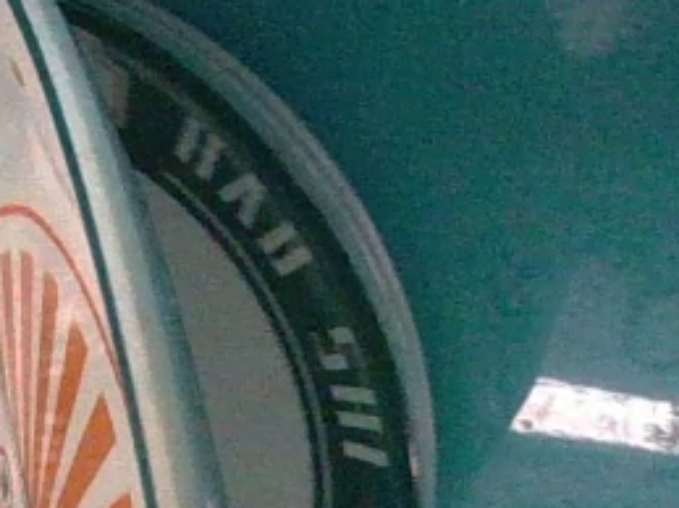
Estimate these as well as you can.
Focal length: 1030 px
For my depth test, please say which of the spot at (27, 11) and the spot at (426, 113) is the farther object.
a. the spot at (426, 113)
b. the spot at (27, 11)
a
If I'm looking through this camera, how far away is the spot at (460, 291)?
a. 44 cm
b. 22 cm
b
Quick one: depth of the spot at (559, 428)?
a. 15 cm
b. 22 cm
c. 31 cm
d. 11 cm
b
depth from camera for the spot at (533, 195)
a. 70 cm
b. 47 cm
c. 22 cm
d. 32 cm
c
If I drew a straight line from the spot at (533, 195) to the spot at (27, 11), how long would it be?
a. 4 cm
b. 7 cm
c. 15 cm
c
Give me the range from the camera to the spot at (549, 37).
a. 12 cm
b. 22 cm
b
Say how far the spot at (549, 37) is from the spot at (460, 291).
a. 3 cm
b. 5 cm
b
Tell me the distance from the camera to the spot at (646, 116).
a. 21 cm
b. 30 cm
a
